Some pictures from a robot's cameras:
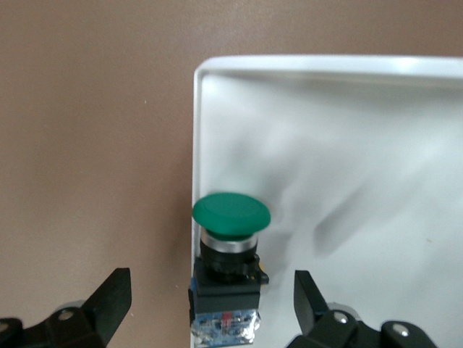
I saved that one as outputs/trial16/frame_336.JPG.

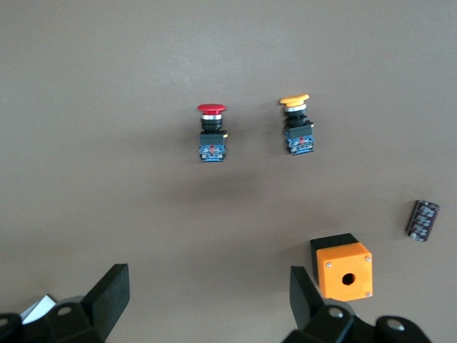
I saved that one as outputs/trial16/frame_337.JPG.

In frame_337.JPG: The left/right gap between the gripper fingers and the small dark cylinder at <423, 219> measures 32.1 cm right.
